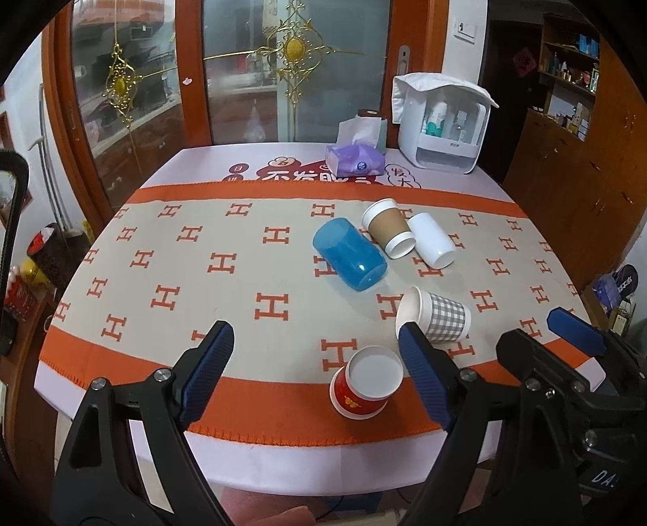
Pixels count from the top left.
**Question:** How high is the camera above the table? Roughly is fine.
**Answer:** around 30 centimetres

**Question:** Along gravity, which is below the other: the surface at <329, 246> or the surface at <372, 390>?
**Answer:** the surface at <329, 246>

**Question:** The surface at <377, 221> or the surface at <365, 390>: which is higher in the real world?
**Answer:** the surface at <365, 390>

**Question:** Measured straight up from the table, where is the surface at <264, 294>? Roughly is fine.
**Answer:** around 0 centimetres

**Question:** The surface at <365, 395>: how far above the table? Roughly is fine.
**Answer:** around 8 centimetres

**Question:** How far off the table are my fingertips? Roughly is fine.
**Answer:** around 18 centimetres

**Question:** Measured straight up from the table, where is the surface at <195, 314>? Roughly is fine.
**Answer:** around 0 centimetres

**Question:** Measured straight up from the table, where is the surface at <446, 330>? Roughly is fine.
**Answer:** around 5 centimetres

